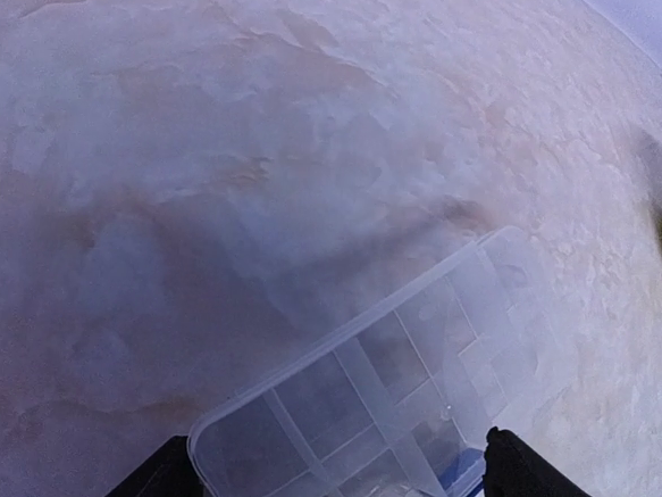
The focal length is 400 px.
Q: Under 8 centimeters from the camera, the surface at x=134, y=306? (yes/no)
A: No.
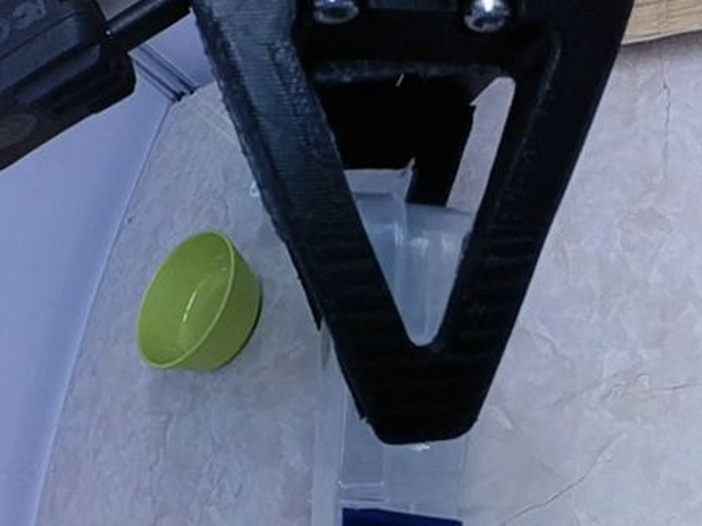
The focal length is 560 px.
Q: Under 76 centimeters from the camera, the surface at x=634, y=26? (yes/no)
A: Yes.
